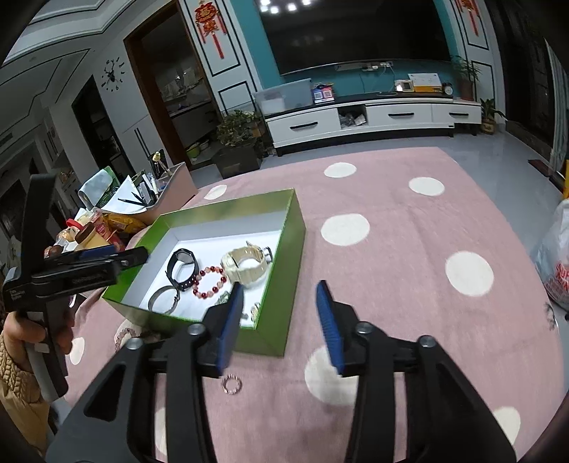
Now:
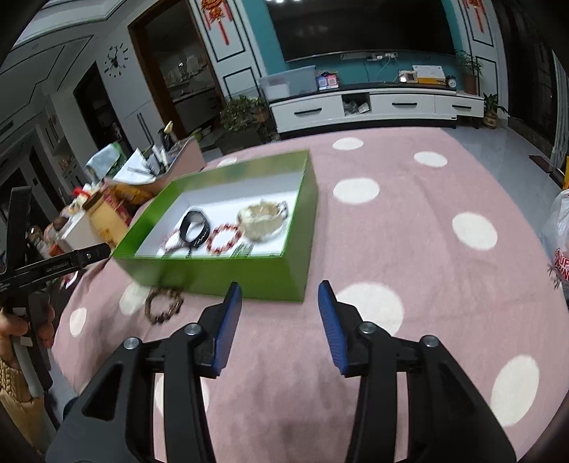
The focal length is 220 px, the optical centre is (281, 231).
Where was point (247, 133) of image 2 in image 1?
[243, 148]
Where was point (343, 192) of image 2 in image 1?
[332, 231]
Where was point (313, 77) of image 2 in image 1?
[308, 90]
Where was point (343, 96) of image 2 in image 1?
[339, 109]
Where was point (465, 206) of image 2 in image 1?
[461, 243]
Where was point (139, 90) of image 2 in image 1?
[136, 105]
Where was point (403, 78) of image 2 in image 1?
[399, 88]
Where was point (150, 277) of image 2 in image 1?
[141, 317]
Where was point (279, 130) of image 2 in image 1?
[276, 145]
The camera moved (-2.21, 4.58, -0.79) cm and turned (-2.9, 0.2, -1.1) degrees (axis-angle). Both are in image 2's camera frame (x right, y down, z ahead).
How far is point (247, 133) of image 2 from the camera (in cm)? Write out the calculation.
Match in image 1: (243, 148)
Lens distortion: too large to triangulate
Estimated depth: about 170.4 cm
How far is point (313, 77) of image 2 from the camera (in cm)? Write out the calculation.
Match in image 1: (308, 90)
Lens distortion: too large to triangulate
Estimated depth: about 144.0 cm
